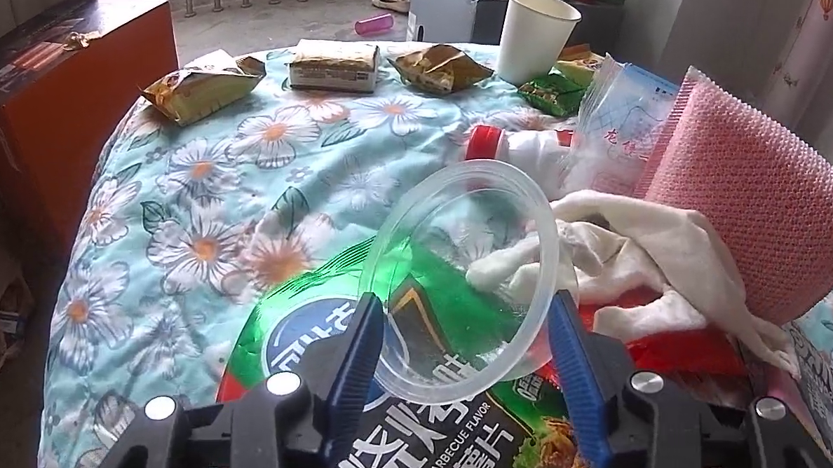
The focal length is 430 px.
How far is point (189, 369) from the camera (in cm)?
15.8
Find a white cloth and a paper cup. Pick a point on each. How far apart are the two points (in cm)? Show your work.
White cloth: at (665, 249), depth ≈ 16.7 cm
Paper cup: at (540, 21), depth ≈ 36.5 cm
Offset in the image plane ≈ 18.2 cm
Depth offset = 36.5 - 16.7 = 19.8 cm
Straight-line distance = sqrt(offset in the image plane^2 + depth offset^2) = sqrt(18.2^2 + 19.8^2) = 26.9 cm
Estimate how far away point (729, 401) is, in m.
0.149
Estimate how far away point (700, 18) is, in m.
1.241
